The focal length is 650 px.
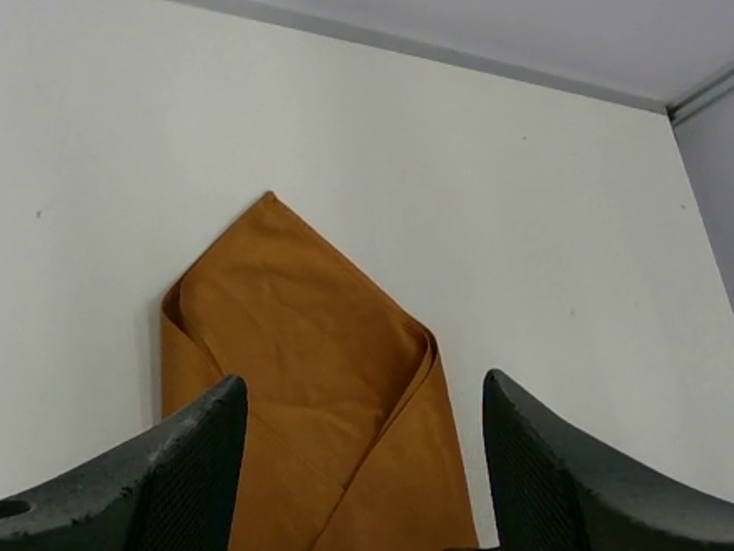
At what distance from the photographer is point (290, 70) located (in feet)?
1.950

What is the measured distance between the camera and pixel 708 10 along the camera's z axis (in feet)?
2.447

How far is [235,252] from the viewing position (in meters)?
0.500

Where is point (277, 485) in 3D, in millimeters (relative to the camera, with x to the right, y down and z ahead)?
(-63, 147, 451)

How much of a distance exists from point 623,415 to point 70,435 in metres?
0.508

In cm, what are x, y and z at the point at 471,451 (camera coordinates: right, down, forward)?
(8.8, 14.8, 54.4)

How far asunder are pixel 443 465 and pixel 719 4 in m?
0.607

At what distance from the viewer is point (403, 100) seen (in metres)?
0.652

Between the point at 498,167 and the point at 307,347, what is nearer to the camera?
the point at 307,347

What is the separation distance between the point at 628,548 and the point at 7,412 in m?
0.411

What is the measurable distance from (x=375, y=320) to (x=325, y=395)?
0.080 meters

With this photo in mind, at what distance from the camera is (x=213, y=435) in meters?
0.115

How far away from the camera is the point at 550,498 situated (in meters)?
0.091

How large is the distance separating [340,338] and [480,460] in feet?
0.523

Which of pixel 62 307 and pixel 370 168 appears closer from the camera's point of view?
pixel 62 307

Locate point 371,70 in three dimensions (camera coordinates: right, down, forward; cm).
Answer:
(0.5, -20.0, 64.5)

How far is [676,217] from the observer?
0.819m

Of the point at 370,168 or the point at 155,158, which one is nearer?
the point at 155,158

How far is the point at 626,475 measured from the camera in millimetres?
88

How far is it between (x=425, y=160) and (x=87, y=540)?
0.594 meters

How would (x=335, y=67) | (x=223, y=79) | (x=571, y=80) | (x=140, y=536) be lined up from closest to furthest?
(x=140, y=536) → (x=223, y=79) → (x=335, y=67) → (x=571, y=80)

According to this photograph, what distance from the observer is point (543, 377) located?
61.3cm

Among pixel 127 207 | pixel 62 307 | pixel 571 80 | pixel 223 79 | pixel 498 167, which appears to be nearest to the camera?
pixel 62 307
